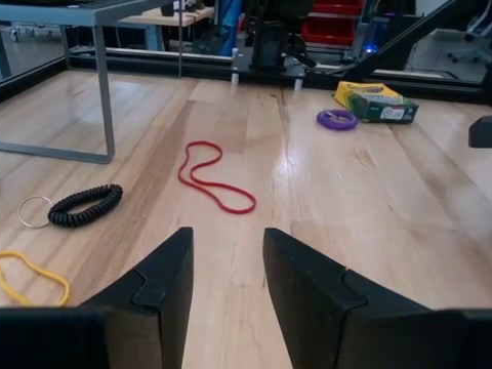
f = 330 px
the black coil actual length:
56 millimeters
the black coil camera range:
278 millimeters
